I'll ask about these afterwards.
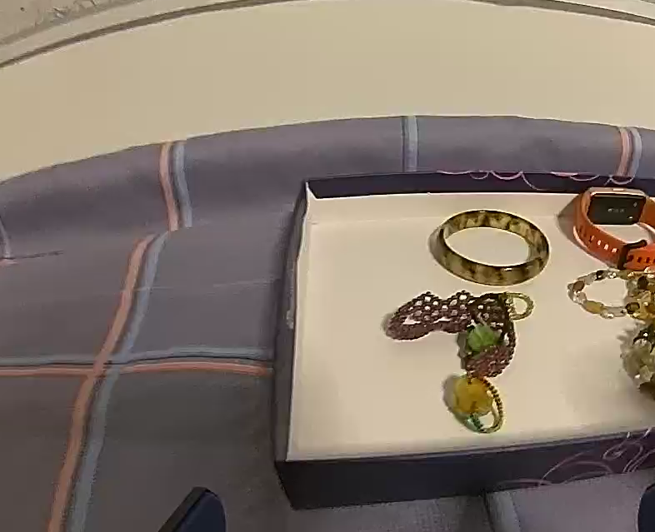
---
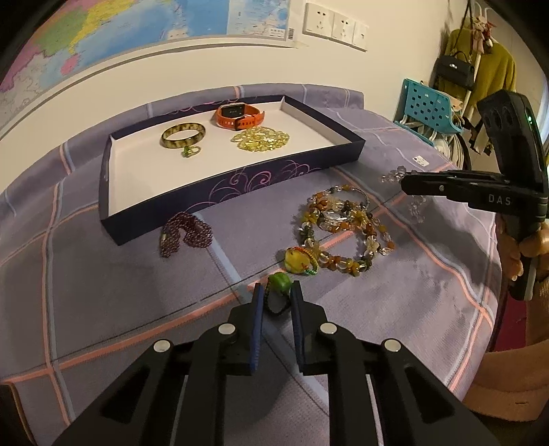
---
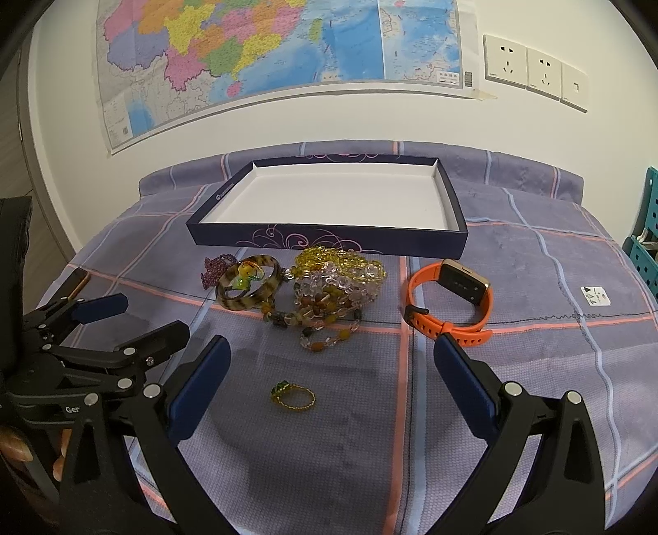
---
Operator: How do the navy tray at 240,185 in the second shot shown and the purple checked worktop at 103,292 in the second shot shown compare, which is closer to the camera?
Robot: purple checked worktop
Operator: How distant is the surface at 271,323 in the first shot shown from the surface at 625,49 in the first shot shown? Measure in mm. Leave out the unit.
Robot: 324
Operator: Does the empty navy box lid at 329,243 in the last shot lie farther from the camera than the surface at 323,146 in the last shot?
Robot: No
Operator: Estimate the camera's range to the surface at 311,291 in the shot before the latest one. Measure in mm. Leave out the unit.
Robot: 136
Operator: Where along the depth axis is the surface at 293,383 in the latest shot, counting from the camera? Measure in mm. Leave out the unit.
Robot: 145
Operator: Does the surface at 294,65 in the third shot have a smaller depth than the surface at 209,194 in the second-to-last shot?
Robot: No
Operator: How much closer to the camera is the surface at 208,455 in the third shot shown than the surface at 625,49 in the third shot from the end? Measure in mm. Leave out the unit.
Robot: 212
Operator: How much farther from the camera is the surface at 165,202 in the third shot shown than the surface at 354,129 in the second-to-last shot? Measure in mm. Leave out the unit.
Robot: 72
